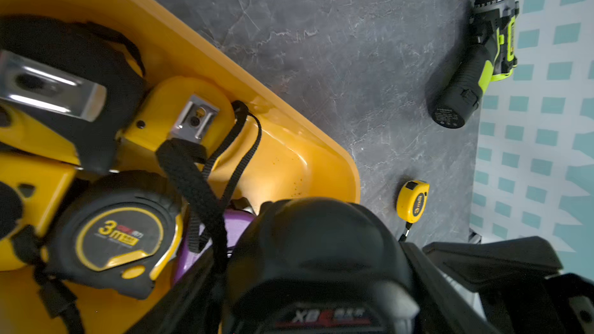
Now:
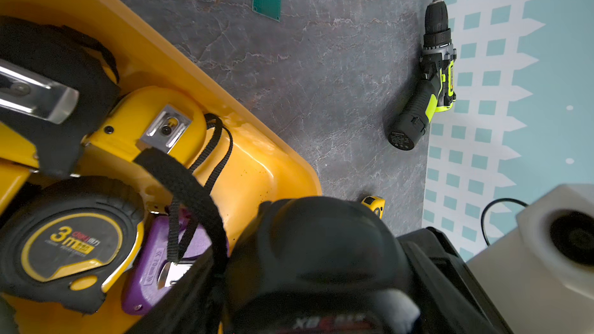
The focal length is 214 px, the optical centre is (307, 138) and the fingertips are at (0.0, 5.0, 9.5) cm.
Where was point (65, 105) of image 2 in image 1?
[95, 102]
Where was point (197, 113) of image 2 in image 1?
[224, 102]
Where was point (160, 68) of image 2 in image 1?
[184, 56]
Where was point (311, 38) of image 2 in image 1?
[340, 8]
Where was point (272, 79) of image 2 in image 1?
[300, 59]
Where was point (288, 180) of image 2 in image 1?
[322, 166]
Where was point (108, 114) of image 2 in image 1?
[137, 108]
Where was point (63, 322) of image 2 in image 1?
[121, 307]
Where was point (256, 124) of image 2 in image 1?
[284, 109]
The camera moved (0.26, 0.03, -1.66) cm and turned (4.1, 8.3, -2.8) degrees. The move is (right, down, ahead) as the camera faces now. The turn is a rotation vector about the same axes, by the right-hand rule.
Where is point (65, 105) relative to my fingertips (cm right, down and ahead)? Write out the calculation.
Same point in image 1: (95, 102)
Lens distortion: small
Without the rotation = (95, 102) rotated by (-4.1, -8.3, 2.8) degrees = (28, 100)
Disparity in x = 28 - 65 = -37 px
Pixels from centre = 28 - 307 = -279 px
Depth = (focal length · move right - pixels from centre · move ahead) / disparity = (214 · 0.26 - (-279) · (-1.66)) / (-37) = (55.64 - 463.14) / (-37) = -407.5 / (-37) = 11.0 cm
Right of the camera = (x - centre x) · depth / focal length = (65 - 307) · 11.0 / 214 = -12.4 cm
Down from the camera = (y - centre y) · depth / focal length = (105 - 138) · 11.0 / 214 = -1.7 cm
From the fingertips = (right, down, depth) - fingertips = (-12.4, -1.7, 11.0) - (0.0, 5.0, 9.5) = (-12.4, -6.7, 1.5) cm
Would closing now pinch that exact spot? no
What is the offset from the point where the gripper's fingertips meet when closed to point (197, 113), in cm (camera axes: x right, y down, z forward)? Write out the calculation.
Same point in image 1: (224, 102)
Lens distortion: small
Without the rotation = (224, 102) rotated by (-4.1, -8.3, 2.8) degrees = (189, 111)
Disparity in x = 189 - 197 = -8 px, too small to triangulate
Estimated depth ≈ 16.8 cm
Right of the camera ≈ -8.6 cm
Down from the camera ≈ -1.8 cm
From the fingertips = (right, down, depth) - fingertips = (-8.6, -1.8, 16.8) - (0.0, 5.0, 9.5) = (-8.6, -6.8, 7.3) cm
Would closing now pinch that exact spot? no
